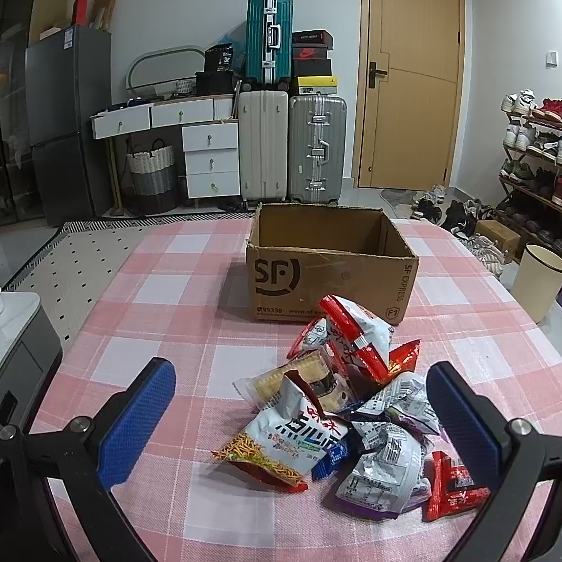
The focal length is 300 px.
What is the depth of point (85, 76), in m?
1.46
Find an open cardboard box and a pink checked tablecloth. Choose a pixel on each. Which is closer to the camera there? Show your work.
Open cardboard box: pixel (333, 271), depth ≈ 40.0 cm
Pink checked tablecloth: pixel (162, 310), depth ≈ 46.1 cm
Comparison: 40.0 < 46.1
Answer: open cardboard box
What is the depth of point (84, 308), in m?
1.26
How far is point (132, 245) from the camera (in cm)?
180.8
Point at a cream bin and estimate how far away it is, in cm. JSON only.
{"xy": [541, 286], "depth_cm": 111.5}
